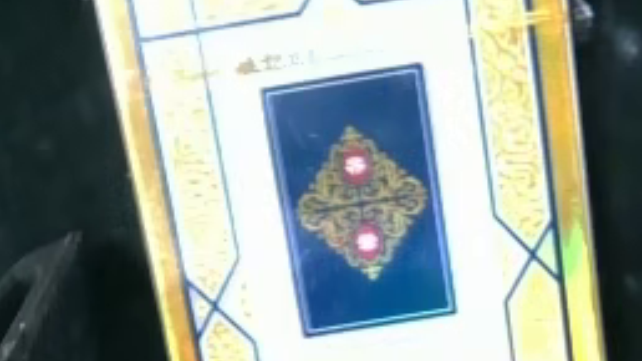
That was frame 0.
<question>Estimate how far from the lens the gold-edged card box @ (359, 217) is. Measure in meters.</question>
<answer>0.106</answer>
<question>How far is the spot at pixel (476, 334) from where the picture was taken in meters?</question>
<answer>0.107</answer>
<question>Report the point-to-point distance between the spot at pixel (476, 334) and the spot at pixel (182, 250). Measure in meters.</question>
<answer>0.041</answer>
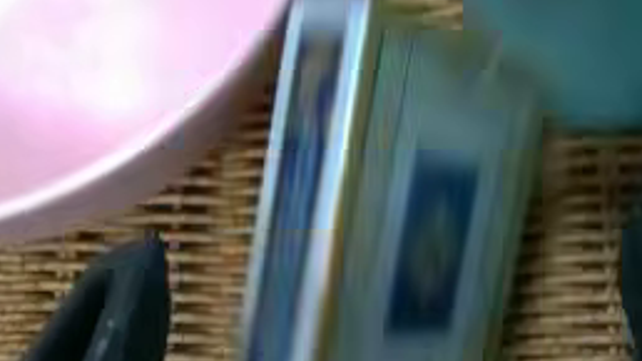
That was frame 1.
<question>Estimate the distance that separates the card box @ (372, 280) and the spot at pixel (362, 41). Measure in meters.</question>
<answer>0.042</answer>
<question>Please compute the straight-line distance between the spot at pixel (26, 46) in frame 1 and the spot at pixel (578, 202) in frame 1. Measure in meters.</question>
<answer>0.153</answer>
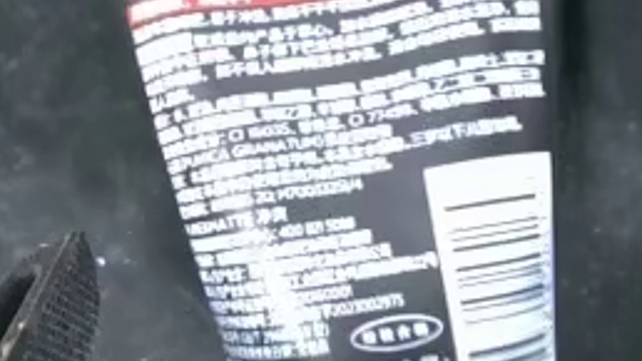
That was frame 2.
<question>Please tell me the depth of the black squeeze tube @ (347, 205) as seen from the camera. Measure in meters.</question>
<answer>0.109</answer>
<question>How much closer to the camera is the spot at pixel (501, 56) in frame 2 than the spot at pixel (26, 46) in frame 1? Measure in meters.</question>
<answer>0.110</answer>
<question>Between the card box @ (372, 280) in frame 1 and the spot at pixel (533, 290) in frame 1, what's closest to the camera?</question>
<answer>card box @ (372, 280) in frame 1</answer>
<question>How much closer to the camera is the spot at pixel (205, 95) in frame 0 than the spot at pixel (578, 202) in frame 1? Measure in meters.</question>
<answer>0.105</answer>
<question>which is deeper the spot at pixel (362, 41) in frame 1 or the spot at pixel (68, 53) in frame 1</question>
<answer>spot at pixel (68, 53) in frame 1</answer>
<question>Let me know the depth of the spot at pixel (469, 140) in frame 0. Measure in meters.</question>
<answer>0.106</answer>
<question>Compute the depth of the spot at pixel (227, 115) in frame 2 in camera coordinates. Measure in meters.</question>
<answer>0.112</answer>
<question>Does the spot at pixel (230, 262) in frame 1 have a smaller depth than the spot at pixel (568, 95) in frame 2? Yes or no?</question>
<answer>no</answer>
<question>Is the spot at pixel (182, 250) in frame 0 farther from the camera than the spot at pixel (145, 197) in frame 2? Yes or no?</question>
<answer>no</answer>
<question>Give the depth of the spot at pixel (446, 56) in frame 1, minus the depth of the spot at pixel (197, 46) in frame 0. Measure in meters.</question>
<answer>0.048</answer>
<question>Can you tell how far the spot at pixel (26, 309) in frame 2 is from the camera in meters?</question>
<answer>0.095</answer>
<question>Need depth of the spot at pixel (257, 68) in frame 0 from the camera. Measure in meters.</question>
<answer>0.105</answer>
